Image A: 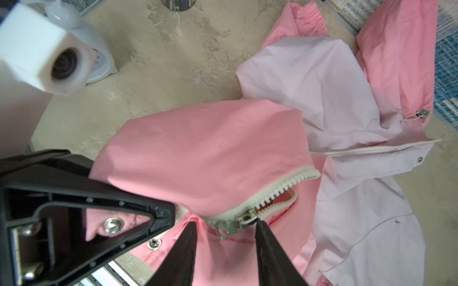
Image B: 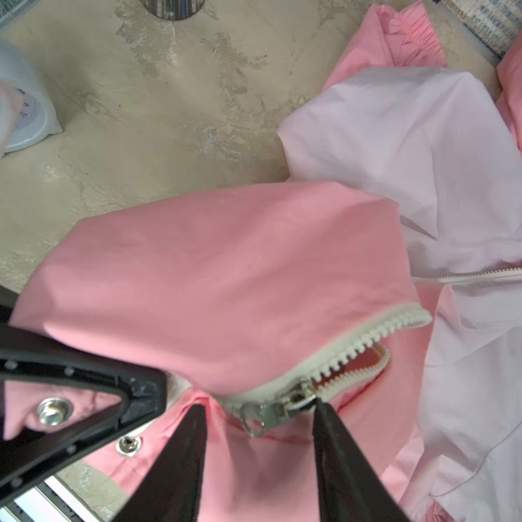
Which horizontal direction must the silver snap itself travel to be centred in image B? Right.
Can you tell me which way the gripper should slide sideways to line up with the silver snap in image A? Left.
